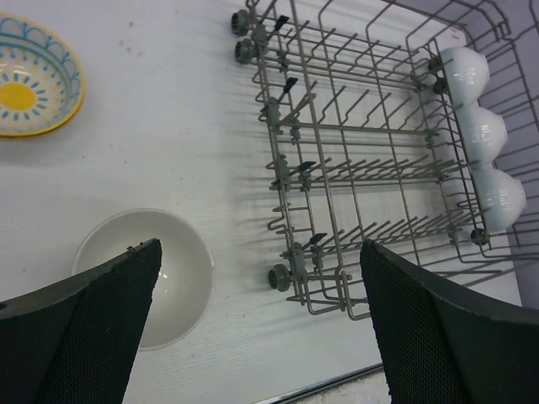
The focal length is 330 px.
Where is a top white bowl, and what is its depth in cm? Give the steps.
Position in the image: (465, 66)
Endpoints: (461, 47), (474, 101)
Apparent size = sqrt((474 - 461)^2 + (101 - 47)^2) = 56 px
Physical size: about 10.0 cm
Depth = focal length * physical size / apparent size = 330 * 10.0 / 56 = 58.9 cm
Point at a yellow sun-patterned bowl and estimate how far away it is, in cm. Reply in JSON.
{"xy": [42, 77], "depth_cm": 34.1}
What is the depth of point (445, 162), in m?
0.640
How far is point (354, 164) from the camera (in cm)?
54.0
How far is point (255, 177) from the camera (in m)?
0.467
